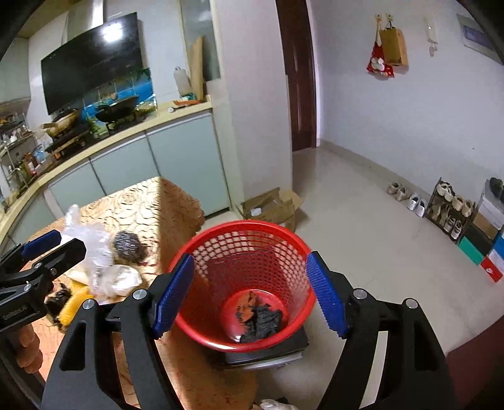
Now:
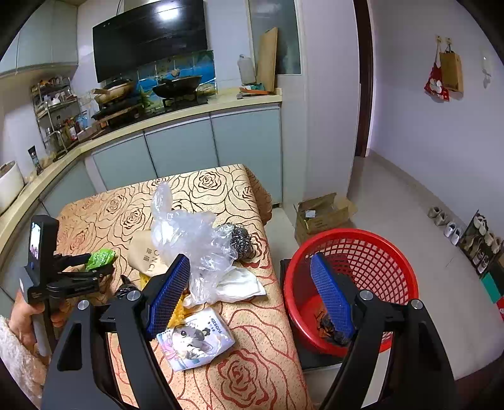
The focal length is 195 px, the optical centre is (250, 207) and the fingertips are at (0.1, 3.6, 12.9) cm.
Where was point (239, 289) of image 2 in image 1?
[122, 283]
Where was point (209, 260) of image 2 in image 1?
[96, 260]
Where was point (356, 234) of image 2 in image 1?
[247, 225]
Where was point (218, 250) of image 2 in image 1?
[100, 252]
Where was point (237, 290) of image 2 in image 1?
[122, 284]
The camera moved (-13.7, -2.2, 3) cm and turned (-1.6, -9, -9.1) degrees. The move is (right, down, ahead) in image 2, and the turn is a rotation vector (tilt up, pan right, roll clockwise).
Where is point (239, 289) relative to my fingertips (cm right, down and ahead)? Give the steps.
In image 1: (122, 283)
Lens distortion: too large to triangulate
Depth ≈ 20.2 cm
Right of the camera ≈ -1.2 cm
Down from the camera ≈ 9.1 cm
From the fingertips = (right, down, depth) - fingertips = (-1.2, 9.1, 20.2) - (0.1, 3.6, 12.9) = (-1.3, 5.5, 7.3) cm
Would the fingertips close on that exact spot? no
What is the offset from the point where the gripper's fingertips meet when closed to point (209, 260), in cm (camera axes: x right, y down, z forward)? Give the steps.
In image 1: (96, 260)
Lens distortion: too large to triangulate
Depth ≈ 19.2 cm
Right of the camera ≈ -4.2 cm
Down from the camera ≈ 5.5 cm
From the fingertips = (right, down, depth) - fingertips = (-4.2, 5.5, 19.2) - (0.1, 3.6, 12.9) = (-4.3, 1.9, 6.3) cm
Would the fingertips close on that exact spot? no
